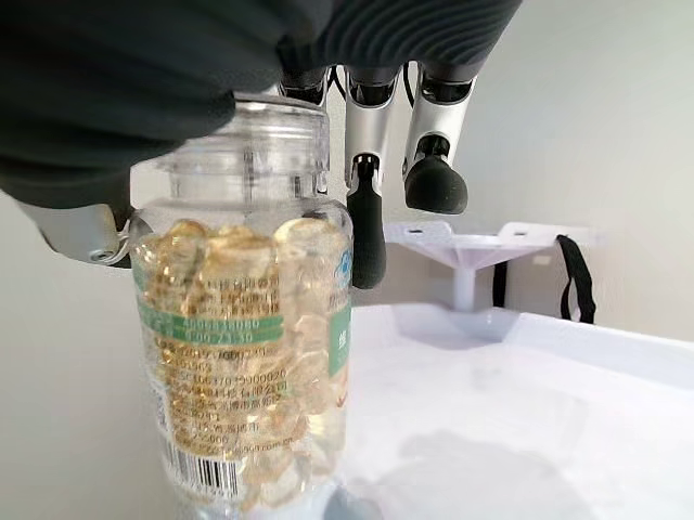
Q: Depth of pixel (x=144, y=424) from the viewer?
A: I'd estimate 56.1 centimeters.
